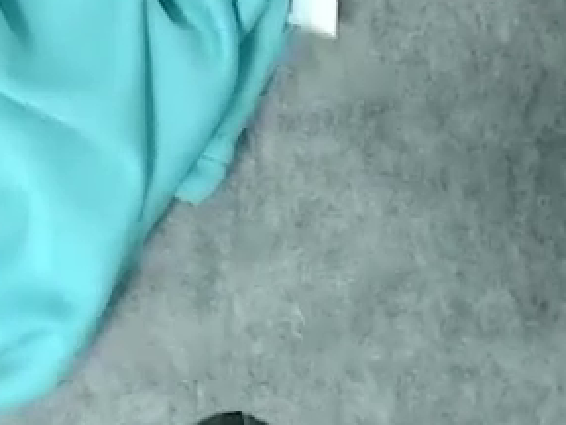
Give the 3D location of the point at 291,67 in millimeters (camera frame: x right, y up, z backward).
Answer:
(2, 37, -234)

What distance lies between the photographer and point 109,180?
0.709 ft

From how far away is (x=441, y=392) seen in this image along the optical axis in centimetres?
22.8

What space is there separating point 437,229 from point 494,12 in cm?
5.6

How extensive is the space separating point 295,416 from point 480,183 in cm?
7.8

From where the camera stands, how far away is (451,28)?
0.229 meters

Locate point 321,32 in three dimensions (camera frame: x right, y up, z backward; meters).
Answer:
(0.010, 0.044, -0.224)

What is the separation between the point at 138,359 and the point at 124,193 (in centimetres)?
4.9

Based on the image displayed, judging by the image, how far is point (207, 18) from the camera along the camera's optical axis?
21.6 cm

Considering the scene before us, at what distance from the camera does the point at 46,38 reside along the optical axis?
0.702ft

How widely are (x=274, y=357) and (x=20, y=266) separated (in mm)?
70

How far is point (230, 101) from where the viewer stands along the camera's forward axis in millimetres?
222

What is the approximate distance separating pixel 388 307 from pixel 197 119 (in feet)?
0.226

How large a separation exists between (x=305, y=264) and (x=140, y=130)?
55 mm

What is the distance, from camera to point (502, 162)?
0.228 metres

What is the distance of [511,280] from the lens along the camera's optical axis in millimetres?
227

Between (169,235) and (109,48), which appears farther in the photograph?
(169,235)

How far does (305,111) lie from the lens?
234mm

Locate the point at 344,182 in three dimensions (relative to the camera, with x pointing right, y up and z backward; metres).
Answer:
(0.016, 0.008, -0.232)
